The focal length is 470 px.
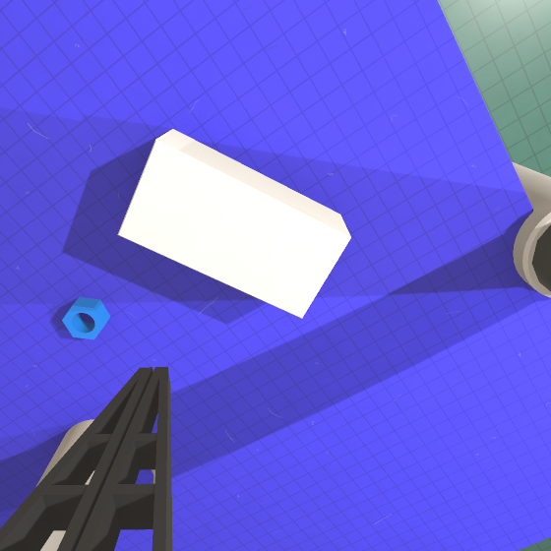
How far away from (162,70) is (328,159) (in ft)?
0.464

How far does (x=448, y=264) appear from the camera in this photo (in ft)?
1.357

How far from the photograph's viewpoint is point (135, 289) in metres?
0.422

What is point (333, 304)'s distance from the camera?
429 millimetres

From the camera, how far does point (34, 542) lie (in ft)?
0.263

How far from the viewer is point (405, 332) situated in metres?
0.441

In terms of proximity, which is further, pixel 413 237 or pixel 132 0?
pixel 413 237

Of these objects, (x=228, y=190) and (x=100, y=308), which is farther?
(x=100, y=308)

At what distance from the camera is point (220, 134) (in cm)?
36.8

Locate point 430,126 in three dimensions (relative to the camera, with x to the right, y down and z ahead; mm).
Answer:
(120, -116, 367)

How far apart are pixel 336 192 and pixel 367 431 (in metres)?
0.255

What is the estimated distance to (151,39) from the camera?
341mm

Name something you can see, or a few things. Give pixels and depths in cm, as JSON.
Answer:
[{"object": "nut", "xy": [83, 326], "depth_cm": 42.8}, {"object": "box", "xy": [233, 223], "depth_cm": 33.4}]

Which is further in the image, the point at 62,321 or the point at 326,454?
the point at 326,454

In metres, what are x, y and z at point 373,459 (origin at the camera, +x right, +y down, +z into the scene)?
(0.104, 0.197, 0.504)

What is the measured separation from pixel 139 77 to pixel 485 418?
451 mm

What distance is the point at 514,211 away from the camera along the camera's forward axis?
39.5cm

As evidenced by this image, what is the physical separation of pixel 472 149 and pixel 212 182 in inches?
8.24
